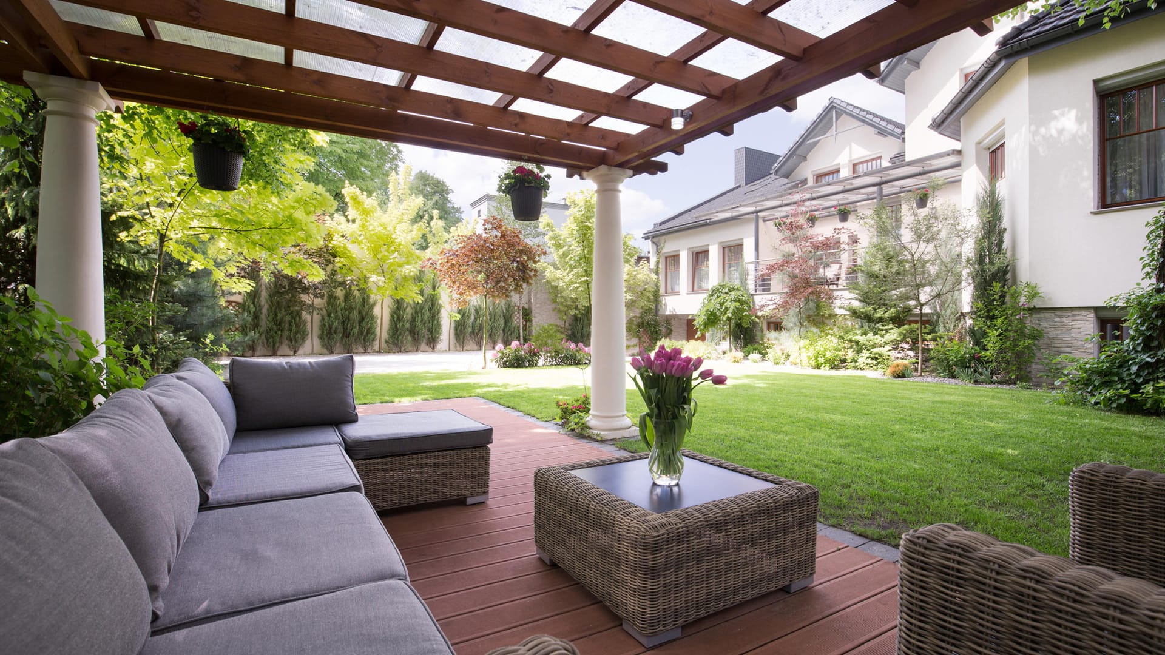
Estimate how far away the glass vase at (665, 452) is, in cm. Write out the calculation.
Endpoints: (669, 419), (664, 486)
Real size ≈ 28.7 cm
Size in the image = √((669 - 664)² + (486 - 419)²) = 67 px
Focal length ≈ 560 px
Distance from the camera = focal length · real size / size in the image = 560 · 28.7 / 67 = 239.9 cm
